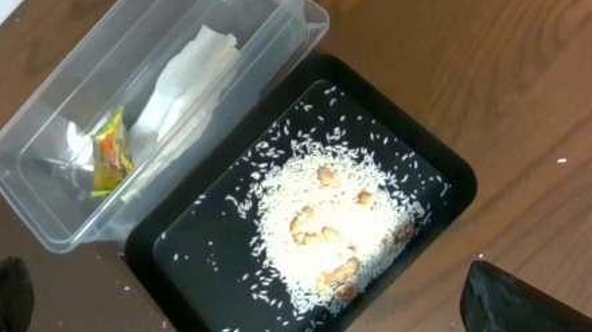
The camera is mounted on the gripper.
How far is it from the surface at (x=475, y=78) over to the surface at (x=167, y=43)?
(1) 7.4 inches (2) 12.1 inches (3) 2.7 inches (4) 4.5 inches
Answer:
2
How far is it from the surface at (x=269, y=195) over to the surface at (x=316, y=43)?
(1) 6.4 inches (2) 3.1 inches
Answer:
1
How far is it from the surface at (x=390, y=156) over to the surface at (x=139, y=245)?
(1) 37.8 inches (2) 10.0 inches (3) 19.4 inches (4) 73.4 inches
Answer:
2
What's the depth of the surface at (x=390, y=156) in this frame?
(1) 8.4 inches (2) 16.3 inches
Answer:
2
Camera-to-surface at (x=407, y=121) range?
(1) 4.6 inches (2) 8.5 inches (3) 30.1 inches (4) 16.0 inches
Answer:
4
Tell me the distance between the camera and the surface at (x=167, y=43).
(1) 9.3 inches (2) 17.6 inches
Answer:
2
